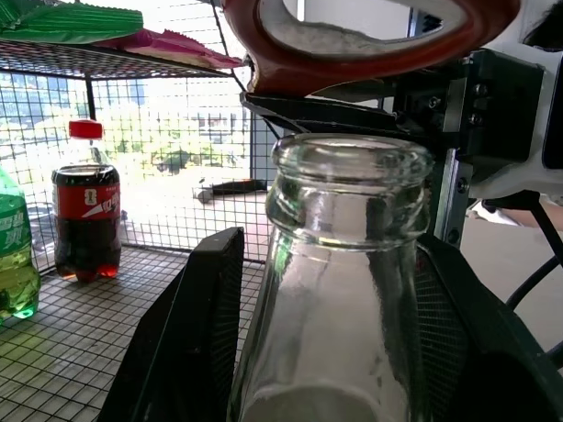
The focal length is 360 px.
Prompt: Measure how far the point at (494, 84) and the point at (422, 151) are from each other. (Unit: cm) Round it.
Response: about 7 cm

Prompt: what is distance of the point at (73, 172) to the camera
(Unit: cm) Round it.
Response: about 34 cm

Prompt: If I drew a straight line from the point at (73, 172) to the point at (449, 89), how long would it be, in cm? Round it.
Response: about 33 cm

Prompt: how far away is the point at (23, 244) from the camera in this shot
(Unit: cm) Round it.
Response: about 28 cm

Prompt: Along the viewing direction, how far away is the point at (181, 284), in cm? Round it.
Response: about 7 cm

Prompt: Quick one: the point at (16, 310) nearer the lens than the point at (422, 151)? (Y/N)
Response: N

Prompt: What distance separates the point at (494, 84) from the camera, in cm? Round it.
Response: about 12 cm

